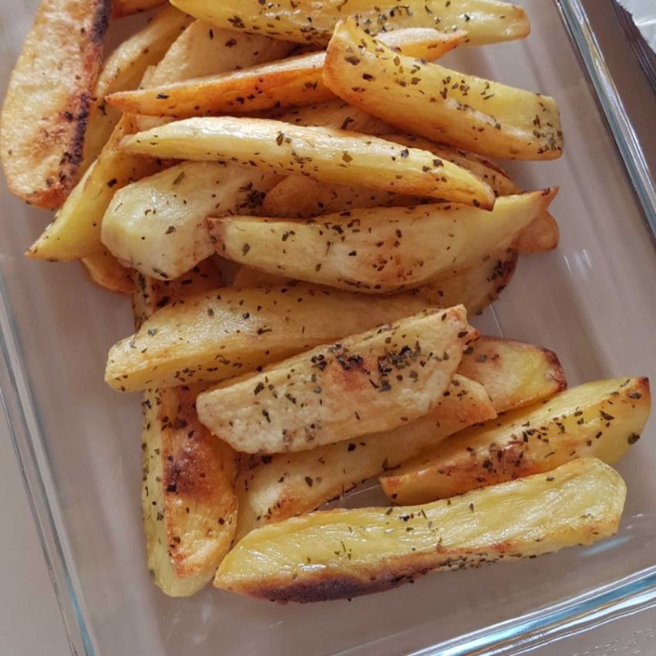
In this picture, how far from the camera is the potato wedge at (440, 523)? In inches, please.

Approx. 10.0 in

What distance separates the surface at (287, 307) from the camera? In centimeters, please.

Approx. 26.4 cm

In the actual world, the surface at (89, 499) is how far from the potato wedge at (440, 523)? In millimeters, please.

Approx. 93 mm

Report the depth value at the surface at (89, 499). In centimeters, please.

Approx. 29.1 cm

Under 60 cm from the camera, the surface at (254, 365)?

Yes

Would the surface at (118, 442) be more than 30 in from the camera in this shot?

No

